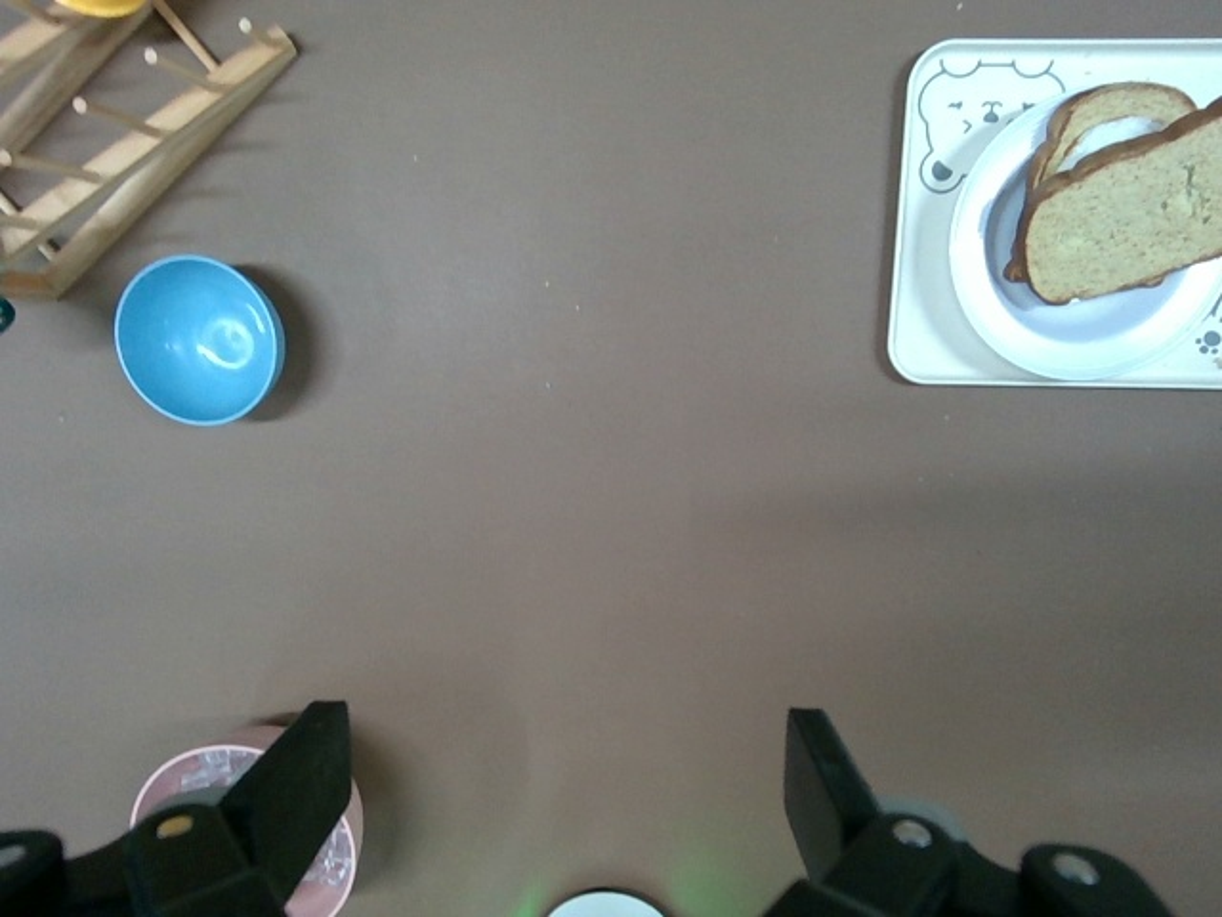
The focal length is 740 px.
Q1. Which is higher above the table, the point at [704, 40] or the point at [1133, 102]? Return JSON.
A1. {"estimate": "point at [1133, 102]"}

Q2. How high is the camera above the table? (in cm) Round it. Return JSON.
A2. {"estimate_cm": 64}

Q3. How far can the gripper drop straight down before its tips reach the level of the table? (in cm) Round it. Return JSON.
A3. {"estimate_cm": 49}

